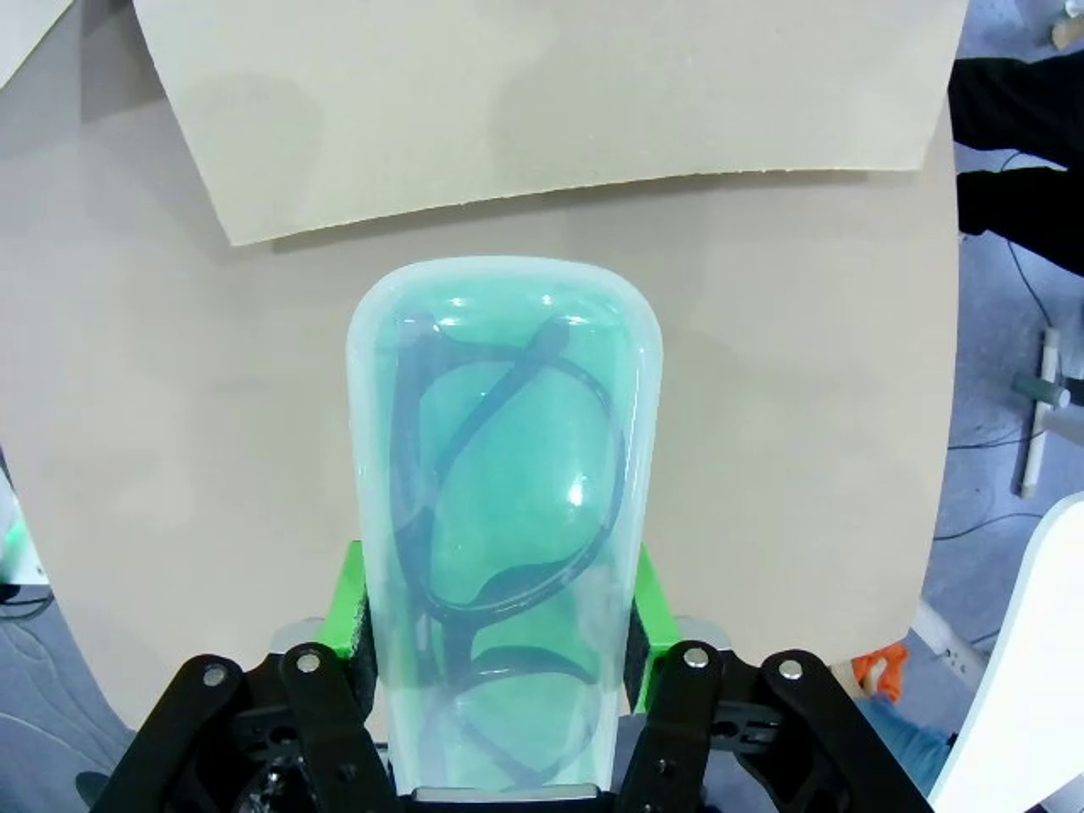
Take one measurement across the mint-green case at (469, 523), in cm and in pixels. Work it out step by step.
Real size ≈ 5.6 cm
Endpoints: (361, 525), (644, 522)
Size in pixels = √((644 - 361)² + (525 - 522)²) = 283 px
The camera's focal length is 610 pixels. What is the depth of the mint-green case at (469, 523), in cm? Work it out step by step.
Depth = focal length × real size / size in pixels = 610 × 5.6 / 283 = 12.1 cm
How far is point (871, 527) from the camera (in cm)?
34.9
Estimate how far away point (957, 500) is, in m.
1.42
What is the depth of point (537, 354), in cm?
11.0
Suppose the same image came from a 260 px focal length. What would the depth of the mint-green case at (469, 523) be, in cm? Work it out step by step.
Depth = focal length × real size / size in pixels = 260 × 5.6 / 283 = 5.1 cm
